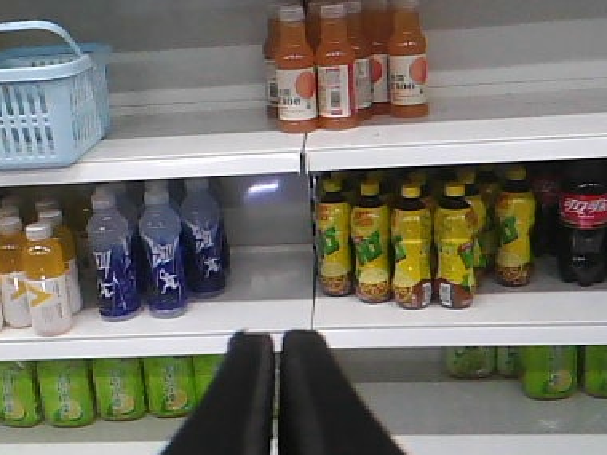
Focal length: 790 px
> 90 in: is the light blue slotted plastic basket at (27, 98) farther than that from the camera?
no
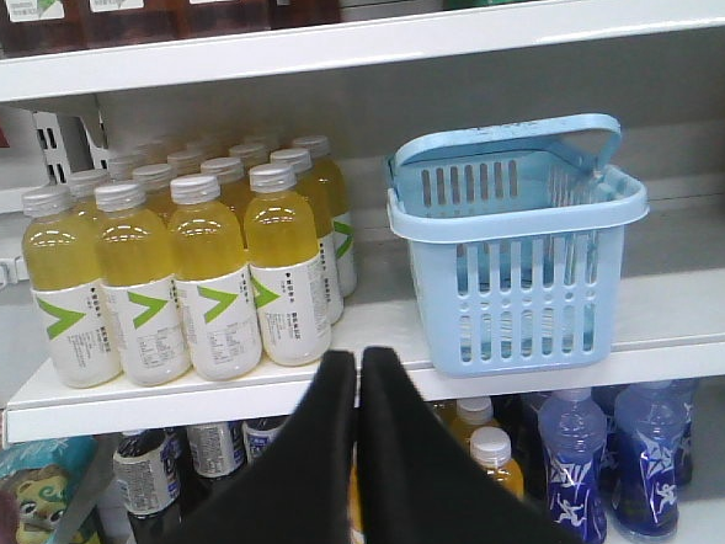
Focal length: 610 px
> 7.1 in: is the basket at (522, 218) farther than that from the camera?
yes
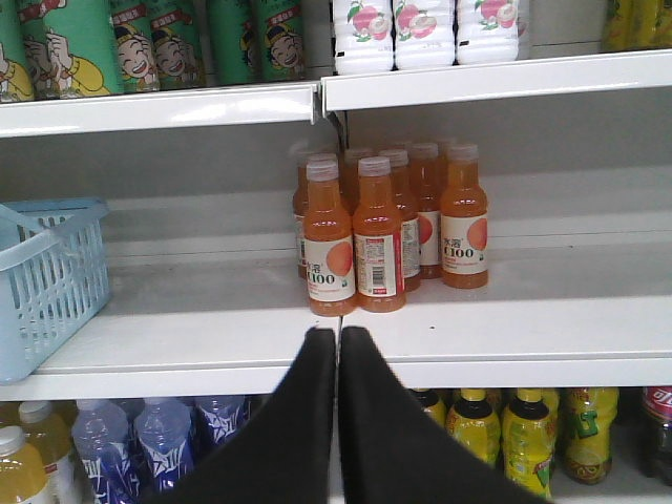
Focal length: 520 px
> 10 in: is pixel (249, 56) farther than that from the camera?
yes
